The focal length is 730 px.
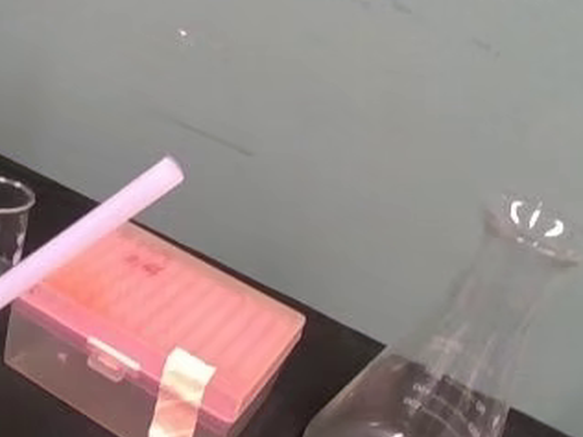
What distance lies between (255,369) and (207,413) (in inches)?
1.21

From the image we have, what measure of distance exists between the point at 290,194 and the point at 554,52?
259 mm

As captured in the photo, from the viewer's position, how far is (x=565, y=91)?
0.626 metres

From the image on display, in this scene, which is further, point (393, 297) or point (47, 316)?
point (393, 297)

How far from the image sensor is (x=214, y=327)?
1.058 ft

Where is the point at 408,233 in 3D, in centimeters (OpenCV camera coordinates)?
(10.7, 1.5, 70.5)

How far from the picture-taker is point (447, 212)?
0.687m

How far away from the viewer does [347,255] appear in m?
0.731

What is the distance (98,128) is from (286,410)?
1.605 feet

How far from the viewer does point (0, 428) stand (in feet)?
0.953

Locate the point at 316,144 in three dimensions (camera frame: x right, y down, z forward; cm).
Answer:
(2.1, -6.9, 70.2)

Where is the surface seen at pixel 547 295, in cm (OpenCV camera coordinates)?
(9.3, 2.9, 28.4)

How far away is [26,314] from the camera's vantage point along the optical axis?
30.4 cm

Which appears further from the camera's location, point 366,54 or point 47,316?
point 366,54

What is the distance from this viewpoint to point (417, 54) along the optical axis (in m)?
0.649

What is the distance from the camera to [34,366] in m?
0.315

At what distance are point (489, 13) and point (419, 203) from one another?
0.566ft

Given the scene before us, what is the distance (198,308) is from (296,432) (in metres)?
0.082

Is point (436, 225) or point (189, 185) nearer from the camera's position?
point (436, 225)

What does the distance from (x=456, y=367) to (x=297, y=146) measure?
1.436 feet

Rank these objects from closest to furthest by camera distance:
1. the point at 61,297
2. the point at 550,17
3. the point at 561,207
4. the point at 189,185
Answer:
the point at 61,297 < the point at 550,17 < the point at 561,207 < the point at 189,185

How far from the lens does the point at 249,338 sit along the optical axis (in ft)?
1.065

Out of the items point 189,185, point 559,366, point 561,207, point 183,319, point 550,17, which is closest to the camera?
point 183,319
